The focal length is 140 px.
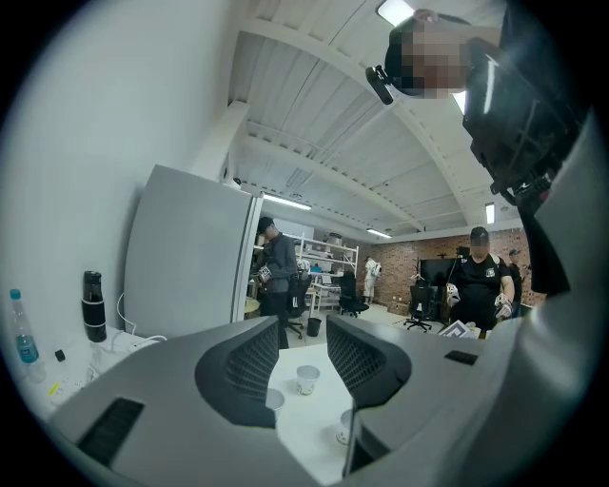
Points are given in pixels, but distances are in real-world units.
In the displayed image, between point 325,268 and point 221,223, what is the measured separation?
4267mm

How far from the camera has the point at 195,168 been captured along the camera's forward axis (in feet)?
3.36

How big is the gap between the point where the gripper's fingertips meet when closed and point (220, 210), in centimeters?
65.6

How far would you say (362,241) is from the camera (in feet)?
18.26

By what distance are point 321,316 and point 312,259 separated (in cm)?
157.4

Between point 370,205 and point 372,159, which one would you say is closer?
point 372,159

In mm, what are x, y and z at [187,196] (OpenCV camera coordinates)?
(-507, -206, 508)

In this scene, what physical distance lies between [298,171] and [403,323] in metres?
4.37

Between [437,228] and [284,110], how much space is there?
577.9 centimetres

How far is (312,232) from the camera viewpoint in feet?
15.78

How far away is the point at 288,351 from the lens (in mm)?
604

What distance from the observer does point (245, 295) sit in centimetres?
63.2

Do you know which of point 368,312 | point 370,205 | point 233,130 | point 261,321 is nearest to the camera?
point 261,321

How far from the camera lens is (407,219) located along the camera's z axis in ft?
12.06

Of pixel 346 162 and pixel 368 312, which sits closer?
pixel 346 162

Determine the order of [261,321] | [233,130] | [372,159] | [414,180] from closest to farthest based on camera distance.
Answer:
1. [261,321]
2. [233,130]
3. [372,159]
4. [414,180]

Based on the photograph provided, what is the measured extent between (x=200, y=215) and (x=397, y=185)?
3.26 metres

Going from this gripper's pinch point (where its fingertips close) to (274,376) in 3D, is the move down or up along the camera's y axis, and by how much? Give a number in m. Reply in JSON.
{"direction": "down", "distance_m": 0.439}

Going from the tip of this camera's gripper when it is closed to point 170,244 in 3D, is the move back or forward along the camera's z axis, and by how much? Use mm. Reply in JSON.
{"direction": "forward", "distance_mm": 357}

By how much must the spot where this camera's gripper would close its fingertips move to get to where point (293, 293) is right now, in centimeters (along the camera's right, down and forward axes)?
(-18.1, 73.0, 206.9)

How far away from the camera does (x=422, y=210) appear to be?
127.57 inches

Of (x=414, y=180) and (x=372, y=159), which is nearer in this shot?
(x=372, y=159)

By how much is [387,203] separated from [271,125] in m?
3.02

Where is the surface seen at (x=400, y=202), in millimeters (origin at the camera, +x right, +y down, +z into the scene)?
(2390, -1041, 3144)

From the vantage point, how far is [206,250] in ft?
1.82

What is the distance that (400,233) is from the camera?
195.99 inches

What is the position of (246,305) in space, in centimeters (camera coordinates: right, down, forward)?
(-57.5, 62.3, 131.5)
